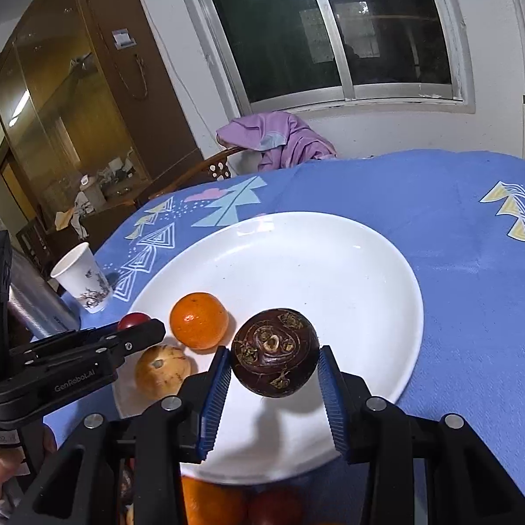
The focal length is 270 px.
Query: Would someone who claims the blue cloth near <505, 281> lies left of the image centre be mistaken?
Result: yes
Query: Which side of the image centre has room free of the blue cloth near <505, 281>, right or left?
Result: left
